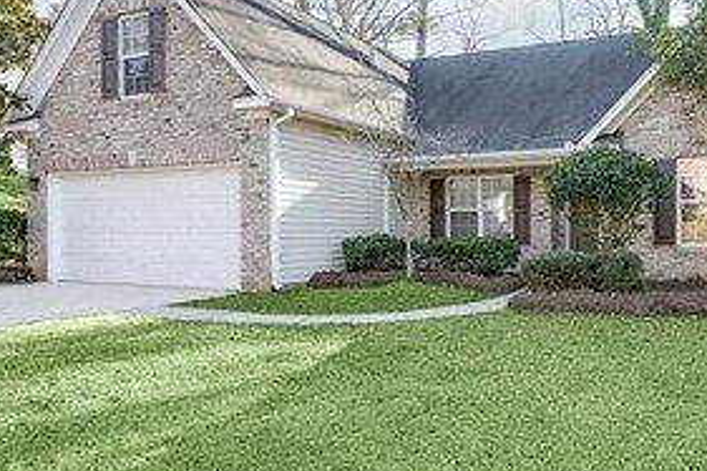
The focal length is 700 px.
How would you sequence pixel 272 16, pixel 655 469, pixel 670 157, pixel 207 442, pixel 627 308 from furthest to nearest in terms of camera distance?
pixel 272 16 > pixel 670 157 > pixel 627 308 > pixel 207 442 > pixel 655 469

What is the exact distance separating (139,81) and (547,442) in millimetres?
11456

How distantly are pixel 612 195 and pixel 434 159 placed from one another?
386 cm

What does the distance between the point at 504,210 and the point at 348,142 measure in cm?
337

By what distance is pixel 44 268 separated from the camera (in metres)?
15.0

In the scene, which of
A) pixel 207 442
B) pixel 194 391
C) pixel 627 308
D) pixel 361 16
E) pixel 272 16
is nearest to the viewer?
pixel 207 442

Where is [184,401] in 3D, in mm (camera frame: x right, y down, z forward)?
(-1181, 1201, 5470)

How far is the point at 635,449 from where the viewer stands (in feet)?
13.3

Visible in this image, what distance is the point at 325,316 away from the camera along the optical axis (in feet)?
31.4

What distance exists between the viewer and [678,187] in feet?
38.5

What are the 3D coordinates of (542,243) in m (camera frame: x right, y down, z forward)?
(3.69, 0.13, 13.11)

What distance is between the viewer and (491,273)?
12728 millimetres

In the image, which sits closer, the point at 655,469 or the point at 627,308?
the point at 655,469

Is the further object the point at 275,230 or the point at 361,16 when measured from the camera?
the point at 361,16

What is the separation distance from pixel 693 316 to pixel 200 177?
860 centimetres

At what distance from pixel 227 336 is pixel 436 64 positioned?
11.6m

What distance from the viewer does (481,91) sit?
15.8m

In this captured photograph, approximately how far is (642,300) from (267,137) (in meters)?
6.45

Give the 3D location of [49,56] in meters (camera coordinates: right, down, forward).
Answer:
(-5.96, -3.65, 15.07)

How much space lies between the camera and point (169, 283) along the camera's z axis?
13553 mm

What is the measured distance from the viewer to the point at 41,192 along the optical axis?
49.6ft

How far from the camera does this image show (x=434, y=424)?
472cm

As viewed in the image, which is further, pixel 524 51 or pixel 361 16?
pixel 361 16
